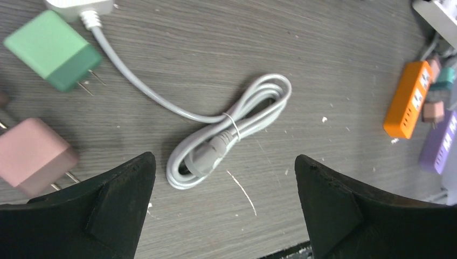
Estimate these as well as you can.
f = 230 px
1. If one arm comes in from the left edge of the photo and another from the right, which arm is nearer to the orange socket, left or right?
right
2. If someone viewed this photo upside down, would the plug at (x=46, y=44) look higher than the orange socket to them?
no
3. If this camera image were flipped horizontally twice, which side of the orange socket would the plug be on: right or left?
left
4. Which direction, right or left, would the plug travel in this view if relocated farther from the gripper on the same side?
left
